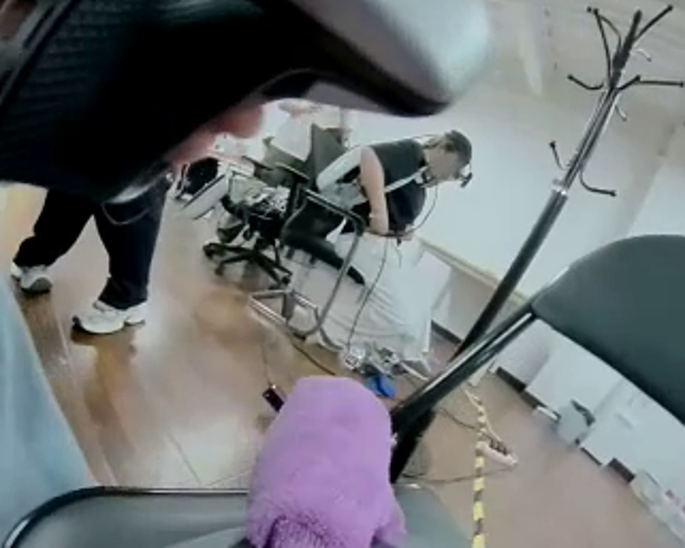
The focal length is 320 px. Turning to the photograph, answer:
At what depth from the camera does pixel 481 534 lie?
75.6 cm

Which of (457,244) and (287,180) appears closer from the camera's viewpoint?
(287,180)

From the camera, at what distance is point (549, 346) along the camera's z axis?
8.713 feet

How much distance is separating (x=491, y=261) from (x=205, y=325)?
2.674 metres

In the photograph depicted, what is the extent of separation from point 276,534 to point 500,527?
48.31 inches

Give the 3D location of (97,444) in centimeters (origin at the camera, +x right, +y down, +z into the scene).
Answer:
(-53.6, 33.6, 51.5)

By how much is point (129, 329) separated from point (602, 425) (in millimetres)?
3339

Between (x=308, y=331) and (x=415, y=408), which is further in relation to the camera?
(x=308, y=331)

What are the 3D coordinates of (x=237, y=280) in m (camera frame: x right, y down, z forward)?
(-0.646, 0.023, 1.969)

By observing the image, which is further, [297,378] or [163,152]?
[297,378]

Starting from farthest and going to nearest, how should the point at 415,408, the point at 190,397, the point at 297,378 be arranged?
the point at 297,378 → the point at 190,397 → the point at 415,408

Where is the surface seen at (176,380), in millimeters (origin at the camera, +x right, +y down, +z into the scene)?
(-502, 299, 853)

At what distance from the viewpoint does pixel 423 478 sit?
0.918 meters

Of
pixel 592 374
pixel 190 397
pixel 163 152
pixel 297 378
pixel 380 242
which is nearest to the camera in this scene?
pixel 163 152

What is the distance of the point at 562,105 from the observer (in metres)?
2.793

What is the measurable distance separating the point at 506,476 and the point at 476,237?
7.783ft

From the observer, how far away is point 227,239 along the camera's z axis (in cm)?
226.5

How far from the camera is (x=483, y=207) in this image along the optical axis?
3112 mm

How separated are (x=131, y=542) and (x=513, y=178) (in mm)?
3529

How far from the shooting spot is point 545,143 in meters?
2.860

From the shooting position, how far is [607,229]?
2.505m

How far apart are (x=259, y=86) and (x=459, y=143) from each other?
166.2 centimetres

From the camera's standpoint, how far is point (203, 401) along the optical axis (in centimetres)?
82.3
